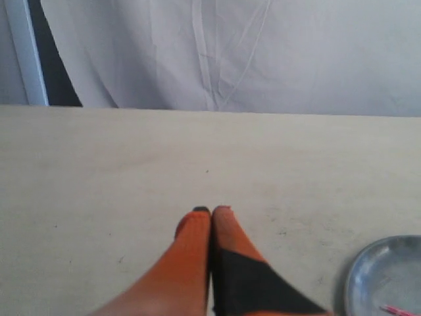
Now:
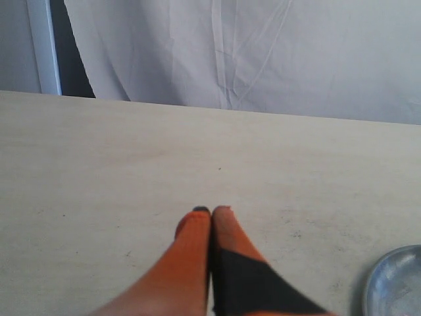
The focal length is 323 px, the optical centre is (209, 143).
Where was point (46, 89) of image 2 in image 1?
[33, 100]
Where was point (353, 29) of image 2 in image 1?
[332, 27]
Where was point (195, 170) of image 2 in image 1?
[183, 174]
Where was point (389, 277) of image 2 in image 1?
[369, 269]
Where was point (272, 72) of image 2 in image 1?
[255, 72]
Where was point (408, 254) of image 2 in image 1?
[386, 246]
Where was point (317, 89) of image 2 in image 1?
[300, 87]
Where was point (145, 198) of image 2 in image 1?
[134, 205]
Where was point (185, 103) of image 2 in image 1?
[172, 107]
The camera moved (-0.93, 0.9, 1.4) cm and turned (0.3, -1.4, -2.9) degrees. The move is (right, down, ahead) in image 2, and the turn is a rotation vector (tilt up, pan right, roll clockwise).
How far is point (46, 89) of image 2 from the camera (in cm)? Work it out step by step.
Match in image 1: (33, 100)
Lens distortion: small
With the camera's turn undone = (33, 100) rotated by (-0.3, 1.4, 2.9) degrees = (46, 94)
Shift in y = 94 - 89 = 5 px, too small to triangulate
Depth ~ 84.4 cm
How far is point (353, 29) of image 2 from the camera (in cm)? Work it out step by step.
Match in image 1: (332, 27)
Lens distortion: small
With the camera's turn undone = (332, 27) rotated by (-0.3, 1.4, 2.9) degrees = (347, 34)
Shift in x = 347 - 353 = -6 px, too small to triangulate
Depth ~ 74.0 cm
